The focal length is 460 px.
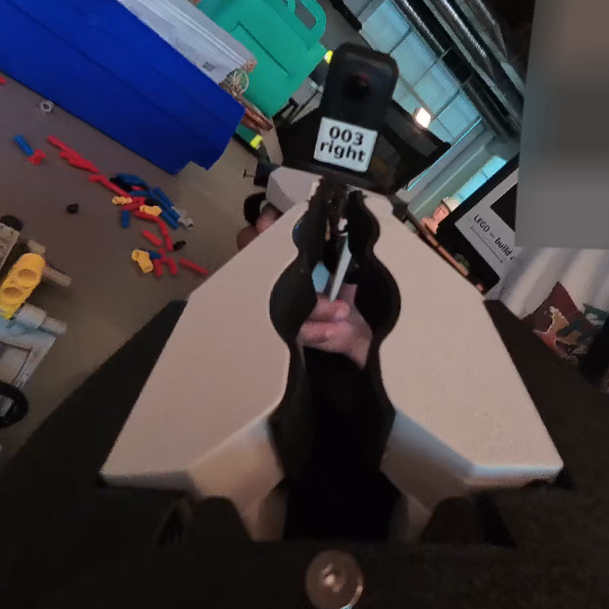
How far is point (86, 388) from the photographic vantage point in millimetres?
82

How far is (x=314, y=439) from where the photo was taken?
0.294m

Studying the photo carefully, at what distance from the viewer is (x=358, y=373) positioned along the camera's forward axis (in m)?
0.388

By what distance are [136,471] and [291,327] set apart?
0.137 ft

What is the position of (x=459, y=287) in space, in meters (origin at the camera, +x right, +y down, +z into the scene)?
(0.034, -0.004, 0.098)

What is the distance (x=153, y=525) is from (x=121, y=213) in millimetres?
319

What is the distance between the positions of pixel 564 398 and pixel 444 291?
0.105ft

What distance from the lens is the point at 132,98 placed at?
0.399 metres

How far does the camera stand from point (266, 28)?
1180 mm

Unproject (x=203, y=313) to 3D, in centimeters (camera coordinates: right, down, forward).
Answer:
(-2.0, 0.1, 9.5)

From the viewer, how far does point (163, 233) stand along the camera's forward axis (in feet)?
1.201

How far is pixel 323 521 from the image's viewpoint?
0.255 meters

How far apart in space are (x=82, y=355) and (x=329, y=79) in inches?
8.43

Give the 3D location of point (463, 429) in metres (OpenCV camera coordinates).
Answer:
(0.025, 0.019, 0.071)

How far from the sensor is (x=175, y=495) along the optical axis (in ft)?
0.218

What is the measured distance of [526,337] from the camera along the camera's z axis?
3.35 inches
